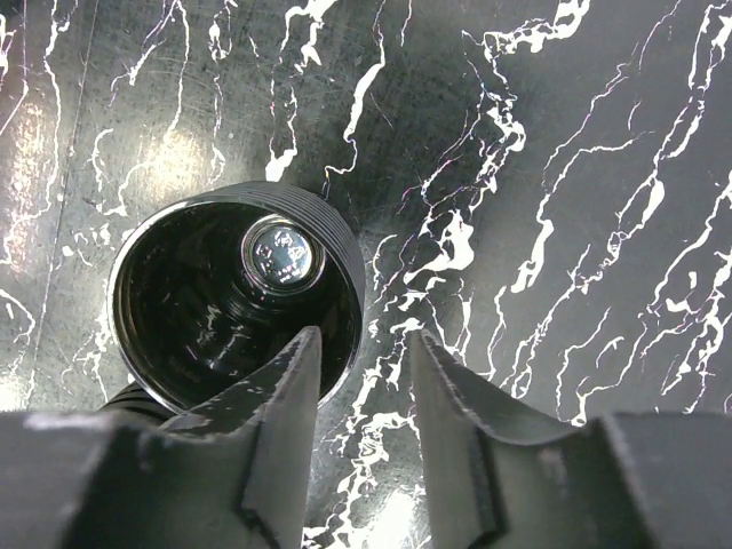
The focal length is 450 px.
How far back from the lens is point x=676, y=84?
About 0.268 metres.
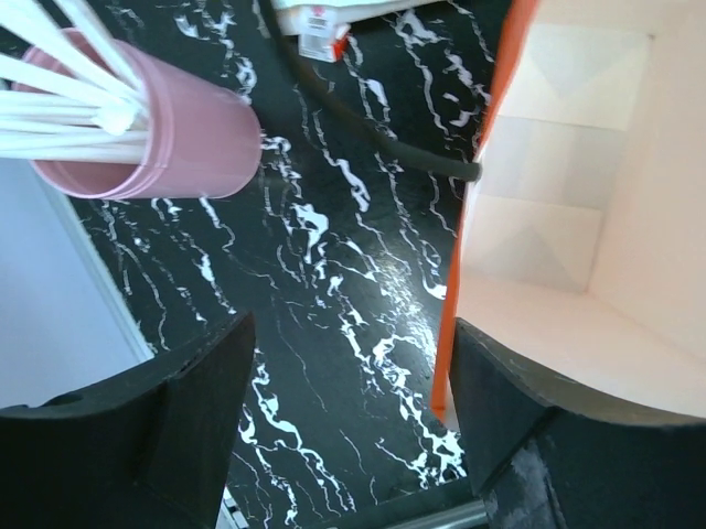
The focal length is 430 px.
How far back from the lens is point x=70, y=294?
About 0.487 metres.
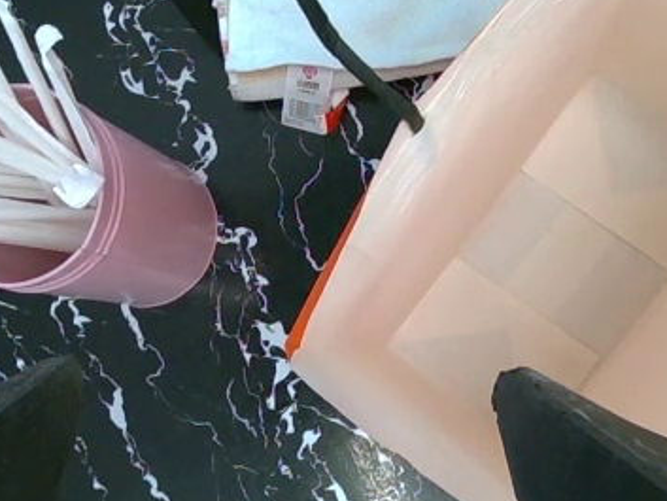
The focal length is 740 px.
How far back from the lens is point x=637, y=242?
About 0.448 metres.
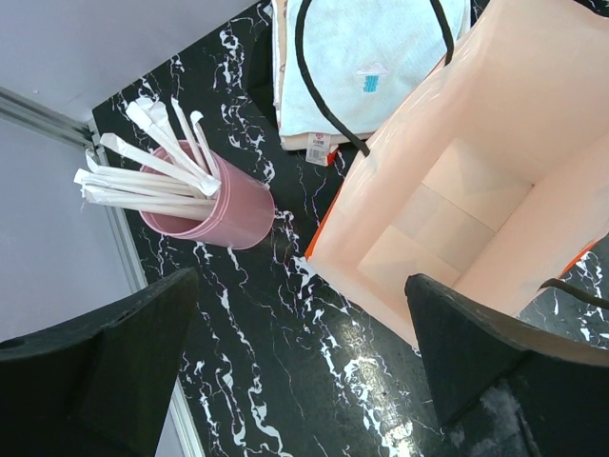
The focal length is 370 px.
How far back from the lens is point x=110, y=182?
About 0.372 metres.
